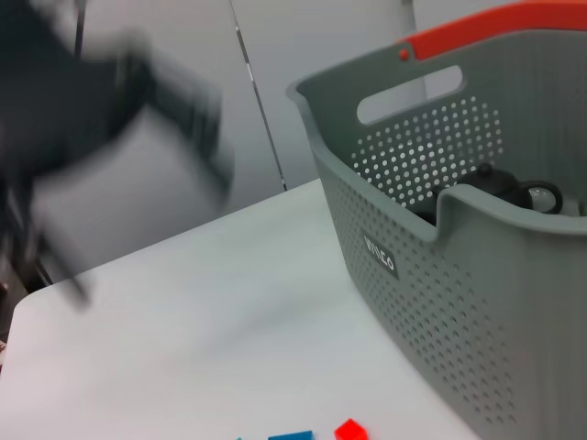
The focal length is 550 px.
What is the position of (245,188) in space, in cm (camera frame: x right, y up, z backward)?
(-8.3, 5.5, -85.9)

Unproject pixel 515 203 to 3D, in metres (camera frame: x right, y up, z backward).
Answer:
(0.198, 0.018, -0.510)

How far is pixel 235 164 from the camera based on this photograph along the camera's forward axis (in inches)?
33.06

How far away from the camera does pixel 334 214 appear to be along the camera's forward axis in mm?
486

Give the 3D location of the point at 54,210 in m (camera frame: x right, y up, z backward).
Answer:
(-0.356, 0.019, -0.816)

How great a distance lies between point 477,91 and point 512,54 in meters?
0.045

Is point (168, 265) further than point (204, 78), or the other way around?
point (204, 78)

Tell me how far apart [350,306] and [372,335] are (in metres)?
0.048

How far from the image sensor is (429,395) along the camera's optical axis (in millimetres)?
399

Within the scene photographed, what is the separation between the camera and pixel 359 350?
45.7cm

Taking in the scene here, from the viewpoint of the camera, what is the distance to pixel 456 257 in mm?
274

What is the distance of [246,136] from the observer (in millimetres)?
825

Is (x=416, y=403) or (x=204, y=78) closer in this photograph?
(x=416, y=403)

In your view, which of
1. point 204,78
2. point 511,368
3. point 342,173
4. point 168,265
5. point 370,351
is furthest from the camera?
point 204,78

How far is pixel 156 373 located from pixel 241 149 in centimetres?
41.4

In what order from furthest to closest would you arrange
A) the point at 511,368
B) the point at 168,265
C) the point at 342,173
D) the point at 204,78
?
the point at 204,78, the point at 168,265, the point at 342,173, the point at 511,368

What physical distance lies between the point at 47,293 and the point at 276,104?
401 mm

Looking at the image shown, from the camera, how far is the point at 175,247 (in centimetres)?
71.1

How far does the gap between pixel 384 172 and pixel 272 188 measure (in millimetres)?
331

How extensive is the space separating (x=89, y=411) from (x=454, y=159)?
42.3 cm

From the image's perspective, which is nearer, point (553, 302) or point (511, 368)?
point (553, 302)

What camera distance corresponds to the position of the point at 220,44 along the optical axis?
765 millimetres

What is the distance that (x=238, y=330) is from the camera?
525 millimetres
